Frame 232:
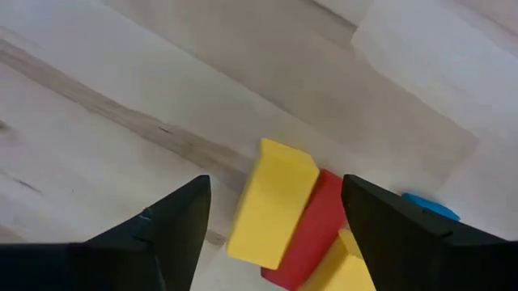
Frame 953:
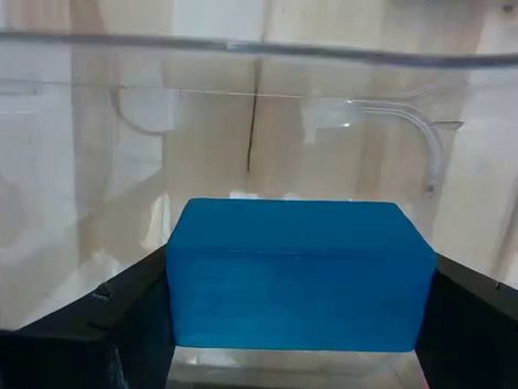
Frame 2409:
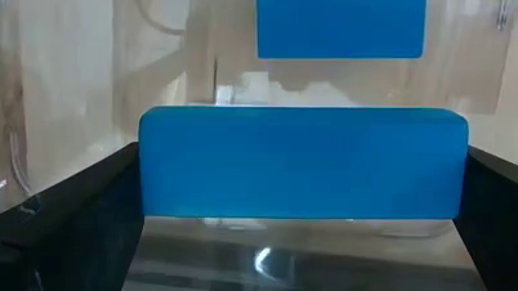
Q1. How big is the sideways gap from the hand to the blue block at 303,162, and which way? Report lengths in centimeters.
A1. Left by 0.2 cm

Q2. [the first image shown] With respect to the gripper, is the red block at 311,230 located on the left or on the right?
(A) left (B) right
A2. (B) right

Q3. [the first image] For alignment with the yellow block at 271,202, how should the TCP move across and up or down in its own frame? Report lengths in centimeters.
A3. Left by 0.4 cm, down by 1.6 cm

